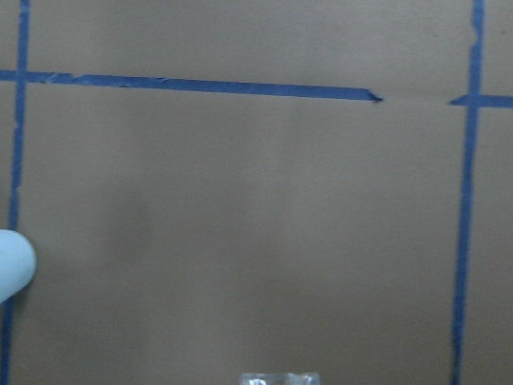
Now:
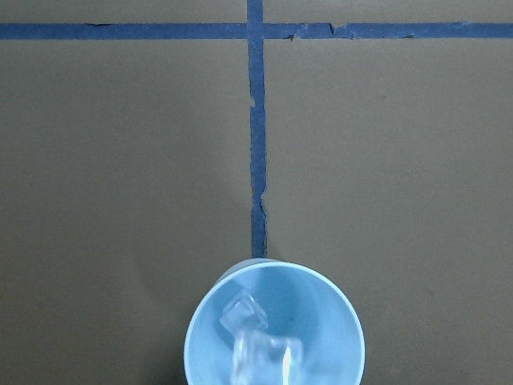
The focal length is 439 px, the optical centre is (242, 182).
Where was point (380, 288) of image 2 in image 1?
[89, 259]
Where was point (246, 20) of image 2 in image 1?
[16, 69]
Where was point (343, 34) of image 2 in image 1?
[80, 81]
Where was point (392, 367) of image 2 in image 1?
[93, 313]
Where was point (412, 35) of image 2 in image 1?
[126, 84]
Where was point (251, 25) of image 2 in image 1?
[19, 72]
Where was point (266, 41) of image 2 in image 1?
[30, 84]
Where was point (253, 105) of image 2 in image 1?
[16, 127]
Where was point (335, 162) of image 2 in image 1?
[66, 170]
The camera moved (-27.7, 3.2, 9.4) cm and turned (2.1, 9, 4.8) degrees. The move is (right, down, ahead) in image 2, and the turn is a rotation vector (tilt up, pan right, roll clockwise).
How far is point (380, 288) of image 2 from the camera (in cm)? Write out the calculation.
In image 1: (89, 259)
Lens distortion: small
With the camera's turn undone = (89, 259) rotated by (-2.1, -9, -4.8) degrees = (13, 298)
Disparity in x = 13 - 380 = -367 px
Pixels from centre = 13 - 242 = -229 px
Depth = (focal length × move right - pixels from centre × move ahead) / disparity = (439 × (-27.7) - (-229) × 9.4) / (-367) = (-12160.3 - (-2152.6)) / (-367) = -10007.7 / (-367) = 27.3 cm
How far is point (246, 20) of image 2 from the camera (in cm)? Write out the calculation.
In image 1: (16, 69)
Lens distortion: small
With the camera's turn undone = (16, 69) rotated by (-2.1, -9, -4.8) degrees = (-86, 99)
Disparity in x = -86 - 246 = -332 px
Pixels from centre = -86 - 242 = -328 px
Depth = (focal length × move right - pixels from centre × move ahead) / disparity = (439 × (-27.7) - (-328) × 9.4) / (-332) = (-12160.3 - (-3083.2)) / (-332) = -9077.1 / (-332) = 27.3 cm
